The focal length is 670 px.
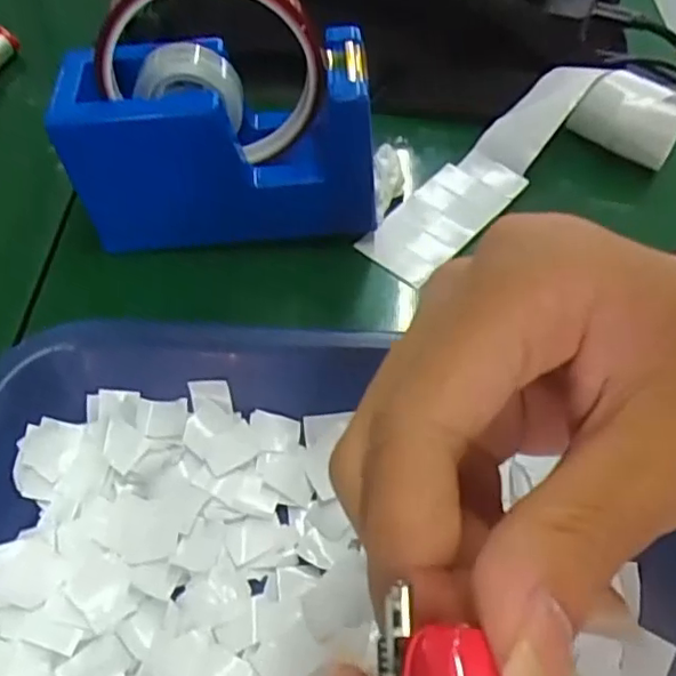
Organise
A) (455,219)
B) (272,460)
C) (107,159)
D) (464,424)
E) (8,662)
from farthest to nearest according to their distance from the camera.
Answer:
(455,219)
(107,159)
(272,460)
(8,662)
(464,424)

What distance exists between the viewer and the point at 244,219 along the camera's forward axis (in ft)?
1.00

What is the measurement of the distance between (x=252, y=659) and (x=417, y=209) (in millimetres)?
215

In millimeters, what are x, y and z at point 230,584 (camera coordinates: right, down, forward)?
(-36, 82, 223)

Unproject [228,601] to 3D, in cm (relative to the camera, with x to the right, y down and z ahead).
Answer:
(-3.6, 8.7, 22.0)

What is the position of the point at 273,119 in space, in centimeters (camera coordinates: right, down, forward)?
(-3.0, -10.2, 31.0)

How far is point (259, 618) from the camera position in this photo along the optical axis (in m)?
0.22

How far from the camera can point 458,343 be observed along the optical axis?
0.385ft

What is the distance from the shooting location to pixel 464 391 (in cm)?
11.4

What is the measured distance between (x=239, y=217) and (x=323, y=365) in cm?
9.1

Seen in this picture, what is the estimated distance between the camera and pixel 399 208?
33.1 centimetres

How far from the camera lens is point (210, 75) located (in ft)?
0.89

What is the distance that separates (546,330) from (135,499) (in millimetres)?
175

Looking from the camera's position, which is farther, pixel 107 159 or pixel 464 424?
pixel 107 159

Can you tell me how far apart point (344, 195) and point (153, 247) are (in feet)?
0.31

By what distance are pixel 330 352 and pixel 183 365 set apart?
0.184ft

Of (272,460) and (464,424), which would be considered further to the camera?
(272,460)

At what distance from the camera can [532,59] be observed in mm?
358

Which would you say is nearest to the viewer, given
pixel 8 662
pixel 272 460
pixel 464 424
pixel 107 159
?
pixel 464 424

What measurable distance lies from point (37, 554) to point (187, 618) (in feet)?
0.18

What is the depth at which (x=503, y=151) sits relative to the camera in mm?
343

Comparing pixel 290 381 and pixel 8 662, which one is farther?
pixel 290 381

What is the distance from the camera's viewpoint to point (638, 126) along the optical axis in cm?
33.3
